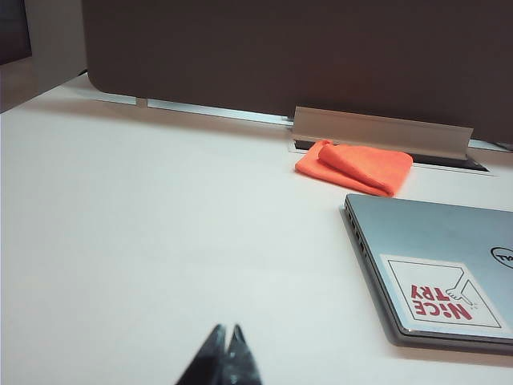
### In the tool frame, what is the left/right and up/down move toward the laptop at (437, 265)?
Right: 18.5 cm / down: 16.7 cm

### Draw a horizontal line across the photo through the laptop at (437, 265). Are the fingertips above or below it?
Below

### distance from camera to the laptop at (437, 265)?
~37.5 cm

